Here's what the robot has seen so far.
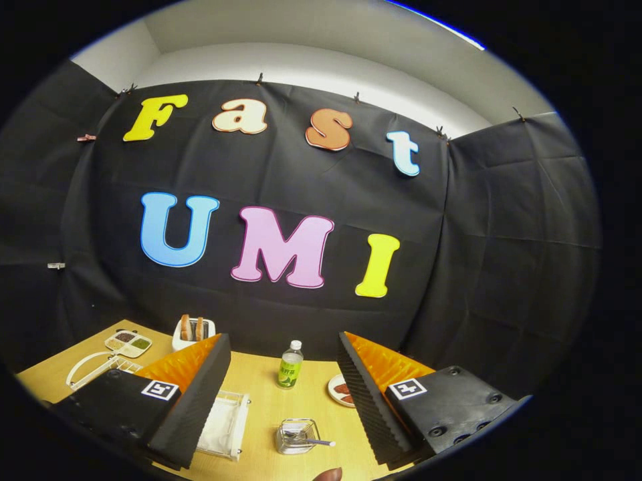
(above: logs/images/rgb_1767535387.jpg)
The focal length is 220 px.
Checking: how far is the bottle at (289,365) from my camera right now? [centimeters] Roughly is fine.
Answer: Approx. 49 centimeters.
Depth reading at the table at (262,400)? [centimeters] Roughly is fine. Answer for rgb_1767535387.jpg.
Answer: Approx. 43 centimeters.
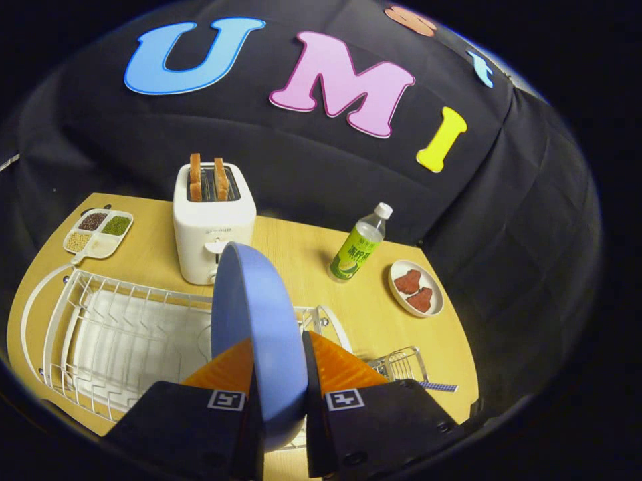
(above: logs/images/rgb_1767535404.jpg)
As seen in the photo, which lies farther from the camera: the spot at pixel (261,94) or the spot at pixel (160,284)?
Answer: The spot at pixel (261,94).
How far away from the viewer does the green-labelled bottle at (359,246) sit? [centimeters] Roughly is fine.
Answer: Approx. 41 centimeters.
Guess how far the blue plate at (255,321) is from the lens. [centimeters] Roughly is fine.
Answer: Approx. 9 centimeters.
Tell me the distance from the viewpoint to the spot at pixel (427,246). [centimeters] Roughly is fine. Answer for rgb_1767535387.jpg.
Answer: Approx. 97 centimeters.
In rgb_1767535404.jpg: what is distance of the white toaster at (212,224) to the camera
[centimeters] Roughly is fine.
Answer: Approx. 25 centimeters.
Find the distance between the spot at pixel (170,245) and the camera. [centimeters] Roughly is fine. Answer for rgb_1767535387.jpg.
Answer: Approx. 68 centimeters.
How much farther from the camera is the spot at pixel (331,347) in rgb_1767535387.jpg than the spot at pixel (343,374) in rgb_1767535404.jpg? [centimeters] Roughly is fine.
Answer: 76 centimeters.
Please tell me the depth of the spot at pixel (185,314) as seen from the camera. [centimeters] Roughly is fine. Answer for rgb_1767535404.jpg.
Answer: Approx. 26 centimeters.
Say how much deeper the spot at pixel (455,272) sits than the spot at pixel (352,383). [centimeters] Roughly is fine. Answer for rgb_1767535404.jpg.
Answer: Approx. 85 centimeters.
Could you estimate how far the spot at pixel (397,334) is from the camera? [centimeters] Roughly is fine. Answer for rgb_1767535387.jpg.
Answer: Approx. 95 centimeters.
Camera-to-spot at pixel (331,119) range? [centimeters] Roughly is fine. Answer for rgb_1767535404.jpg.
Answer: Approx. 48 centimeters.
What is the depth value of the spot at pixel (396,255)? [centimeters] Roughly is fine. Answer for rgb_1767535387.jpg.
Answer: Approx. 92 centimeters.
